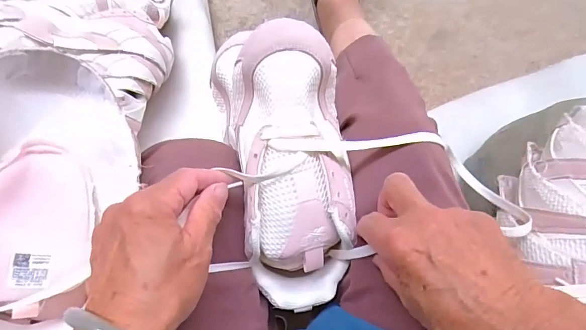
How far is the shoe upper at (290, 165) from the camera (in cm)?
31.2
